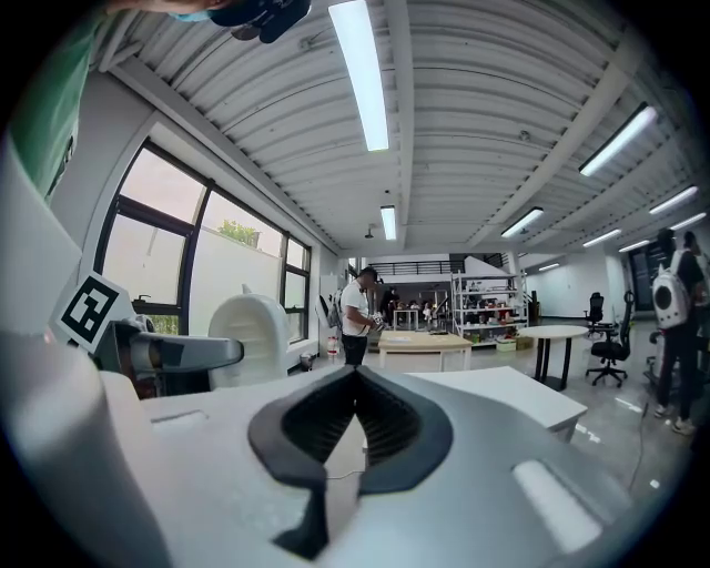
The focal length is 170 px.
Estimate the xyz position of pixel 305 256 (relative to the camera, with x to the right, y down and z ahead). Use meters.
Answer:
(-1.207, -0.673, 3.838)

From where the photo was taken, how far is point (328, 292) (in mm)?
3653

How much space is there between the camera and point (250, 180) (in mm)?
1717

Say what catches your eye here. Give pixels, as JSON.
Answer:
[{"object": "soap dish", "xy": [250, 332]}]

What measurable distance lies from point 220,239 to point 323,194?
5.353 ft

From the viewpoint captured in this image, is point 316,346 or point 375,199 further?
point 316,346

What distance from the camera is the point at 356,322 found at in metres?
1.668

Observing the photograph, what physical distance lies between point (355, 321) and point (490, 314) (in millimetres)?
4576

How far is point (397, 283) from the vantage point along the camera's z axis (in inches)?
224.72

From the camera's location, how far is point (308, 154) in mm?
1634

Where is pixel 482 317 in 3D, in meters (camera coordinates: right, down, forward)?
(3.583, 0.934, 4.084)

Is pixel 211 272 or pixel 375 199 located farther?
pixel 375 199

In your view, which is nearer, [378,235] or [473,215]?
[473,215]

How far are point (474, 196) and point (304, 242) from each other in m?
3.479

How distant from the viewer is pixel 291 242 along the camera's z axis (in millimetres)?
3320

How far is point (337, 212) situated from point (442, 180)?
1860 mm

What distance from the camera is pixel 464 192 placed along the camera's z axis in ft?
7.150

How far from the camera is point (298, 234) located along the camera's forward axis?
322.3 cm
